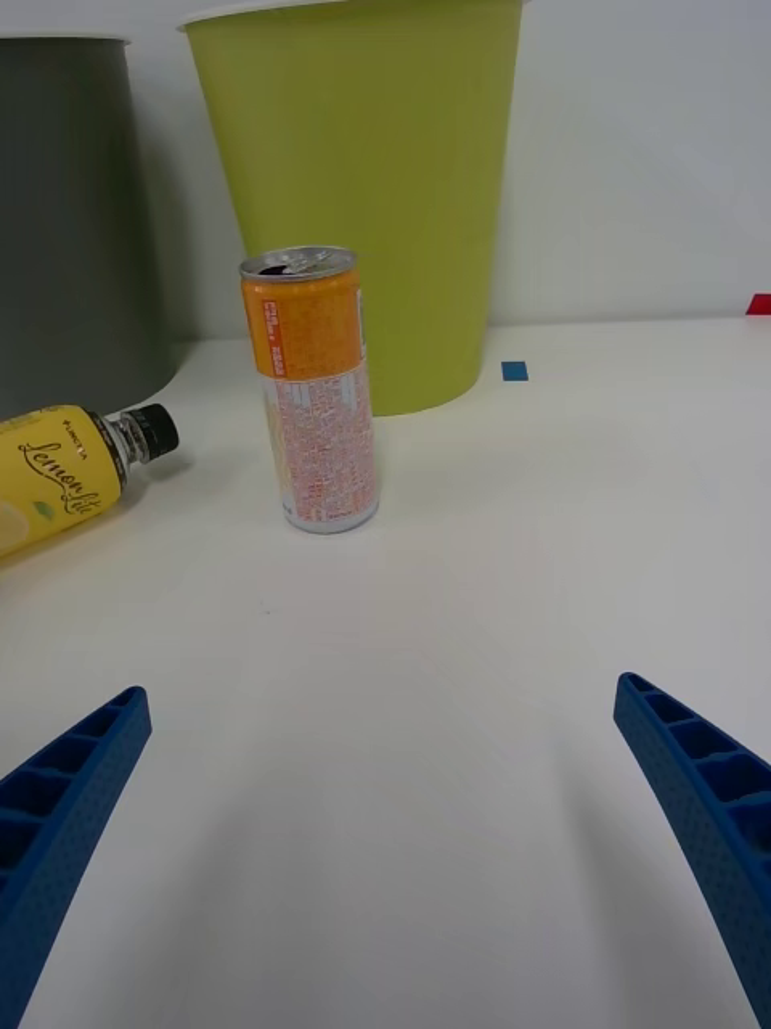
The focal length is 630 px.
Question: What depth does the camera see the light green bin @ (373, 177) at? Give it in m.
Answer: It's roughly 0.345 m from the lens.

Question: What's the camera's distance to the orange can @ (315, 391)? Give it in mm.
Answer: Roughly 283 mm from the viewpoint.

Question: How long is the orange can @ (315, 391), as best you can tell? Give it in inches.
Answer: I make the orange can @ (315, 391) about 5.4 in.

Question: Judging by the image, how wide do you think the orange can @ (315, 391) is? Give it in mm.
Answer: Around 50 mm across.

